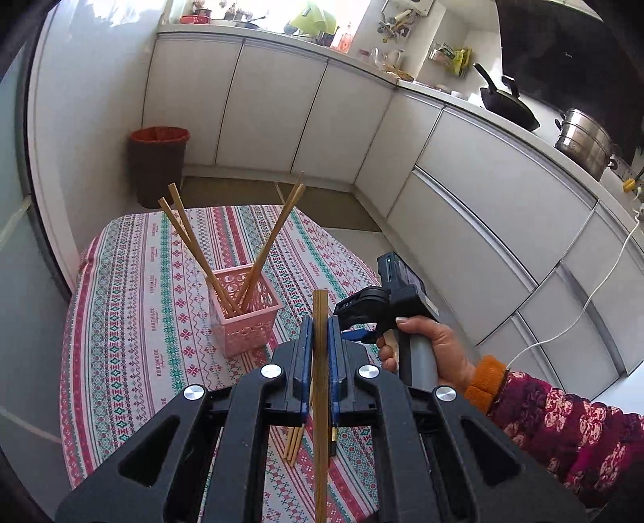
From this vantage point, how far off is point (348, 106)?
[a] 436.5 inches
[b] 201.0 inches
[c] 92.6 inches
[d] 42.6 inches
[d] 42.6 inches
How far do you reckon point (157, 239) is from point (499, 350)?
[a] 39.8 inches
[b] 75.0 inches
[a] 39.8 inches
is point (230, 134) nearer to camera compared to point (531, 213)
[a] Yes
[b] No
[b] No
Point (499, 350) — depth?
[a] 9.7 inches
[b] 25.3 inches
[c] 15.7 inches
[b] 25.3 inches
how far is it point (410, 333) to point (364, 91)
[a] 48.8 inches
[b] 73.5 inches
[a] 48.8 inches
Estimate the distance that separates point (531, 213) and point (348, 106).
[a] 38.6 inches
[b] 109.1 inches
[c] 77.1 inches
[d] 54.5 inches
[a] 38.6 inches
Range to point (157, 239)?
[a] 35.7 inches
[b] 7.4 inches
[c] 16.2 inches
[c] 16.2 inches
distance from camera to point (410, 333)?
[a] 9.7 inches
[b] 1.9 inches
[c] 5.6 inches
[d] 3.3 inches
[a] 9.7 inches
